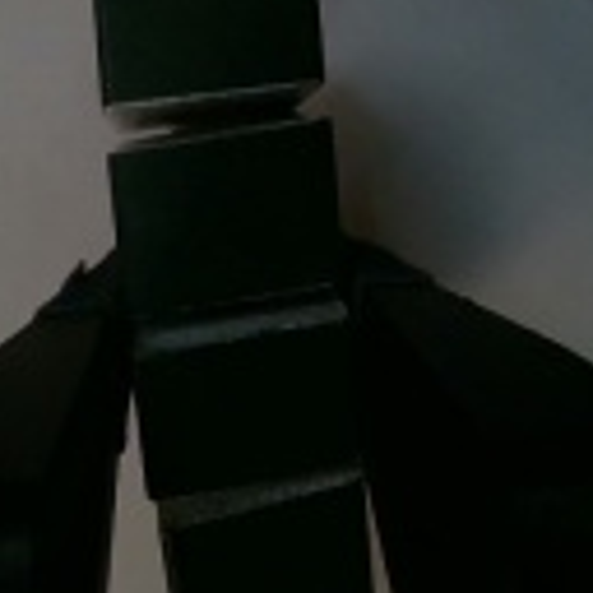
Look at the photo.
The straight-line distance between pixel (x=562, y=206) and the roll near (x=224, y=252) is 10.3 cm.
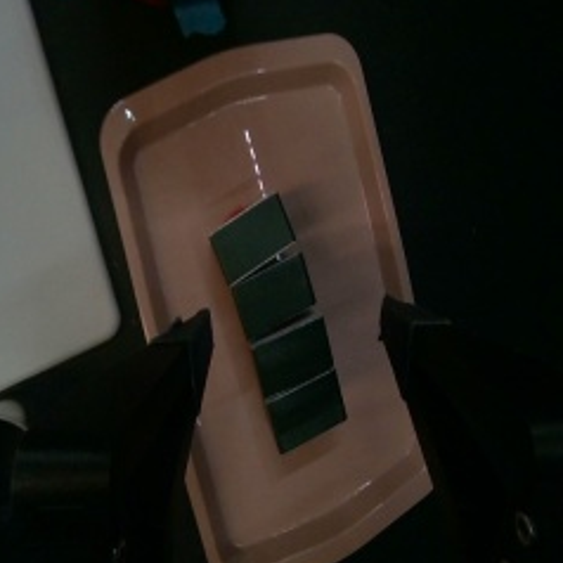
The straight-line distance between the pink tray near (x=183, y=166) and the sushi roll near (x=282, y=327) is 8.8 cm.
